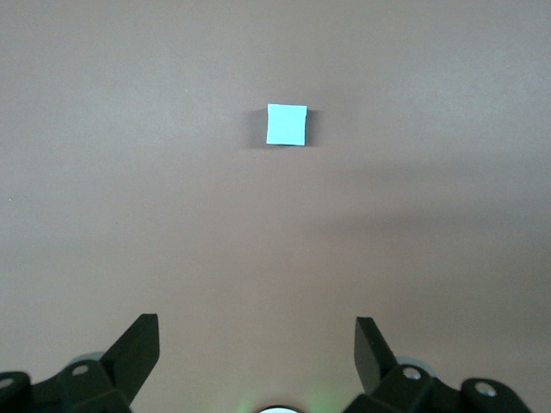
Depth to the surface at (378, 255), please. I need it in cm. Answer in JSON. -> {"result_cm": 60.9}
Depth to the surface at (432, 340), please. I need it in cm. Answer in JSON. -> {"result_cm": 63.7}
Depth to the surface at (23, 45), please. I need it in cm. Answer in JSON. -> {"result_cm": 54.9}
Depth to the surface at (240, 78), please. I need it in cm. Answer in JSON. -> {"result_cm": 55.5}
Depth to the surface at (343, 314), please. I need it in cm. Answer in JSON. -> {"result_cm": 63.3}
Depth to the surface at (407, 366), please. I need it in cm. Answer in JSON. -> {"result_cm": 11.0}
